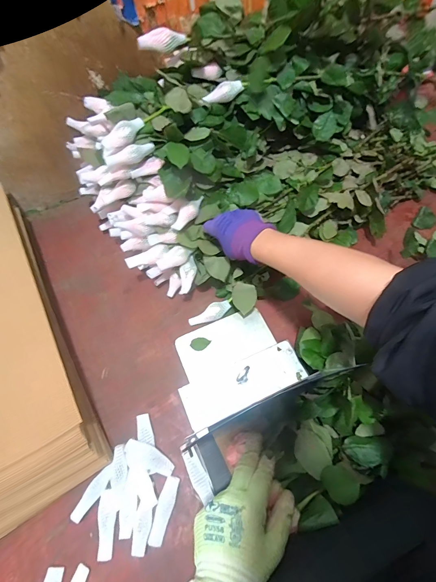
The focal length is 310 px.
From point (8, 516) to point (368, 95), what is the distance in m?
1.000

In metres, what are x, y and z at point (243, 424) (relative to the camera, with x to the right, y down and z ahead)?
(0.036, 0.188, 0.433)

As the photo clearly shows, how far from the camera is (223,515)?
32.1 cm

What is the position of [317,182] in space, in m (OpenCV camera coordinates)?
(0.218, -0.239, 0.674)

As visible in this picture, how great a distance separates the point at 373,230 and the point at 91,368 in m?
0.637

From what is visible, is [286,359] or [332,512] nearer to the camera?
[332,512]

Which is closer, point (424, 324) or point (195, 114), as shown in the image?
point (424, 324)

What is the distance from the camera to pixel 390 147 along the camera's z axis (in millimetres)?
726

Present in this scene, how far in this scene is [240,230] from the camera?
1.627 ft

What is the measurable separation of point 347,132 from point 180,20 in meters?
0.409

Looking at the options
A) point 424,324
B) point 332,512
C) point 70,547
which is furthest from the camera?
point 70,547

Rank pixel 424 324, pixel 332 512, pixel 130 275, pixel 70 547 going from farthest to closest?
pixel 130 275
pixel 70 547
pixel 332 512
pixel 424 324

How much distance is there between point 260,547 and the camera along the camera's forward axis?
0.305 metres

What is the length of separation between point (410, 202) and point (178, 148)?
0.568 m

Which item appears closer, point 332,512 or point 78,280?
point 332,512

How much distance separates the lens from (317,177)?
0.668m

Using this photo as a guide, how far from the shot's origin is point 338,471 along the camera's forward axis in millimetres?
349

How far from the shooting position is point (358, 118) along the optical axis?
70.5cm

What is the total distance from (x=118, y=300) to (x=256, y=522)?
1.521ft

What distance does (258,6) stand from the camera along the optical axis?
617 millimetres

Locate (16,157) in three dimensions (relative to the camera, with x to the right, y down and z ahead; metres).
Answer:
(-0.430, -0.284, 0.655)

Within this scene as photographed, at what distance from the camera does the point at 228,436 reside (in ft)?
1.411

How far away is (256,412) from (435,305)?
27.6cm
